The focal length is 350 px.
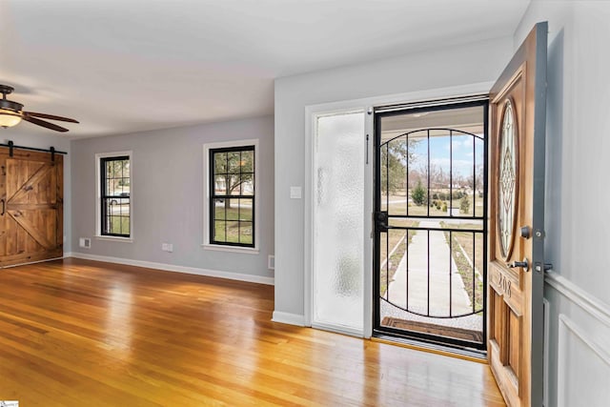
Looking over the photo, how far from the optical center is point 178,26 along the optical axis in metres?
2.40

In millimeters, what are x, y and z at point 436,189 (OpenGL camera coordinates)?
(1222, 133, -3248)

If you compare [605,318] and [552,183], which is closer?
[605,318]

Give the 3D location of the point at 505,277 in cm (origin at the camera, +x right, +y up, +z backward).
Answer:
(121, -45, -210)

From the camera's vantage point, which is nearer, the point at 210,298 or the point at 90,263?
the point at 210,298

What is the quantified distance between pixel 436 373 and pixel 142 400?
1940 mm

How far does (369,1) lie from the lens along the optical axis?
214 centimetres

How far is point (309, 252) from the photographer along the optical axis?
3.27 metres

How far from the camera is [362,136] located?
3.09m

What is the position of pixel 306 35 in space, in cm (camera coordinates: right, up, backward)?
(1, 123, -256)

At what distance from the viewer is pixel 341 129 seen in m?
3.20

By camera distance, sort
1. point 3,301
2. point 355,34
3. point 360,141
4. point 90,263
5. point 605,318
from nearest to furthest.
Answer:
point 605,318
point 355,34
point 360,141
point 3,301
point 90,263

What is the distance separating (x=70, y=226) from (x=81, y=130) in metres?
2.22

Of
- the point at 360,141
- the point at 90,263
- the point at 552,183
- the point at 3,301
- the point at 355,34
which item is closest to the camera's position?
the point at 552,183

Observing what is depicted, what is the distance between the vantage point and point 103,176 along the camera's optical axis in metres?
6.69

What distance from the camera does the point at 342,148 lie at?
319 cm

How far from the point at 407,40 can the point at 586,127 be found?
1.59 meters

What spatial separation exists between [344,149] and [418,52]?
3.23 feet

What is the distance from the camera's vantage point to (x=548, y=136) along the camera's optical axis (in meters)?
1.79

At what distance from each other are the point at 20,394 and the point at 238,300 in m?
2.23

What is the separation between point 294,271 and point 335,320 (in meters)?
0.60

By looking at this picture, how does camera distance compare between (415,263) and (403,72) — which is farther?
(415,263)

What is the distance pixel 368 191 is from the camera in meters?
3.02
